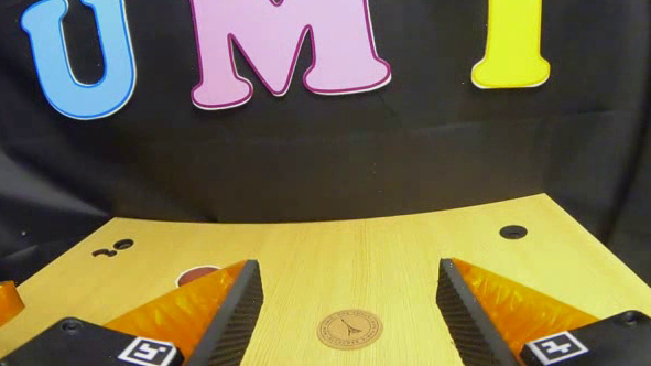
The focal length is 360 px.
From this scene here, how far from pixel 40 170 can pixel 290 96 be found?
0.724 meters

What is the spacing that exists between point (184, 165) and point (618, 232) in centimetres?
98.1

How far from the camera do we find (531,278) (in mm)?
469

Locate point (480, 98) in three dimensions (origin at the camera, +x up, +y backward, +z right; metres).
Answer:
(0.163, -0.587, 0.283)

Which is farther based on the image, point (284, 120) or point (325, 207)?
point (325, 207)

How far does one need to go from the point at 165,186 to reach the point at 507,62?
2.488ft

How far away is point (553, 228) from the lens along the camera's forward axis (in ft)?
1.867

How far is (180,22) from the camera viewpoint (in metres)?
0.532

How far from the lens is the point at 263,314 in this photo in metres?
0.504

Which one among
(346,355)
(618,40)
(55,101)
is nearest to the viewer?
(346,355)

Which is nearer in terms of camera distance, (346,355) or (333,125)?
(346,355)

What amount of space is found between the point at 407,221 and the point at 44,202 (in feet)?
3.047

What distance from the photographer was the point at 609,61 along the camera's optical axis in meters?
0.509

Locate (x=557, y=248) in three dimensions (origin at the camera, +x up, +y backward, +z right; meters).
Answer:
(-0.151, -0.514, 0.392)

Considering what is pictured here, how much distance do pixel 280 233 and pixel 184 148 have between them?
278mm

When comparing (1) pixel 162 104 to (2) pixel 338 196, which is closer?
(1) pixel 162 104

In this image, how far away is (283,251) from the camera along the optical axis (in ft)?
2.194

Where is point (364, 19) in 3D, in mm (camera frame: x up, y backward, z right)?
(299, -521, 63)

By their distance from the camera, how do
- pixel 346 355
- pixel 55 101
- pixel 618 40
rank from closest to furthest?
pixel 346 355, pixel 618 40, pixel 55 101

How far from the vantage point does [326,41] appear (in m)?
0.546

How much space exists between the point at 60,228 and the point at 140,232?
299 millimetres

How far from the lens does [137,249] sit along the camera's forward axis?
69.5 cm

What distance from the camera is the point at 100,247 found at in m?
0.704
